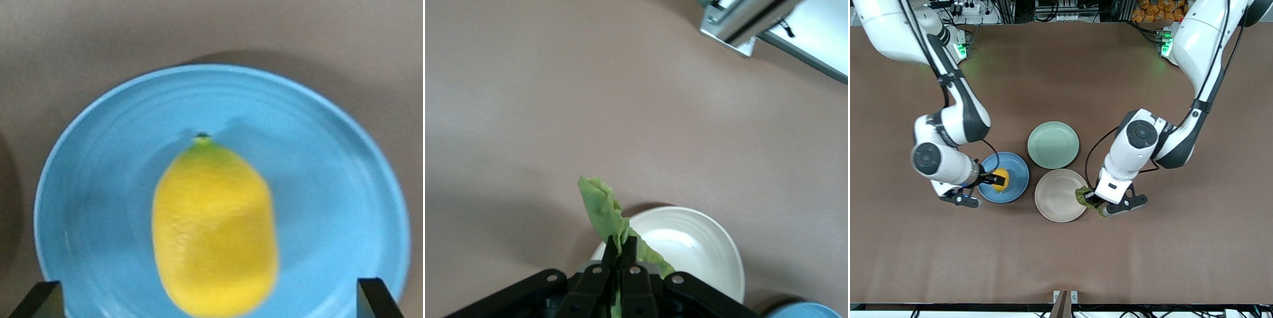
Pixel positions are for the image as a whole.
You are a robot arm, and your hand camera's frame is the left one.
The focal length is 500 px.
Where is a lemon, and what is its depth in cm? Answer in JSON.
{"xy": [214, 232], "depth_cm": 21.8}
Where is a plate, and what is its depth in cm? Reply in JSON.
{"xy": [345, 195], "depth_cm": 26.6}
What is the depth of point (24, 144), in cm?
28.8
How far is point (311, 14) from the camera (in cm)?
25.3
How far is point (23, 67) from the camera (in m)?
0.275
